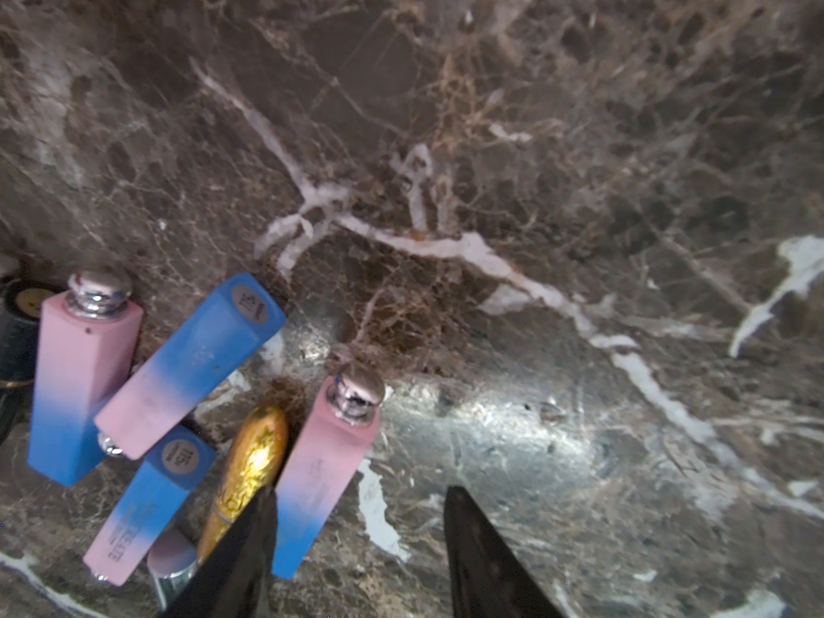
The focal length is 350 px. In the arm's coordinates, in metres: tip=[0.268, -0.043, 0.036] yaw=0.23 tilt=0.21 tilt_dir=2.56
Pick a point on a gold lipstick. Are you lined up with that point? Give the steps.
Gold lipstick: at (256, 453)
Where the gripper would land: (373, 435)
Offset right in the image ≈ -0.035 m
Offset up in the image ≈ 0.002 m
Image right, in the arm's axes = (cos(yaw), sin(yaw)) = (cos(0.23), sin(0.23)) = (0.974, 0.228)
Image up, in the arm's axes = (-sin(yaw), cos(yaw)) = (-0.228, 0.974)
Move = offset right × image right + offset up × image up = -0.035 × (0.974, 0.228) + 0.002 × (-0.228, 0.974) = (-0.035, -0.006) m
Target = tip + move = (0.268, -0.043) + (-0.035, -0.006) = (0.233, -0.049) m
Distance to move = √((-0.035)² + (-0.006)²) = 0.036 m
Lined up (within 0.02 m)? 0.036 ≥ 0.02, so no
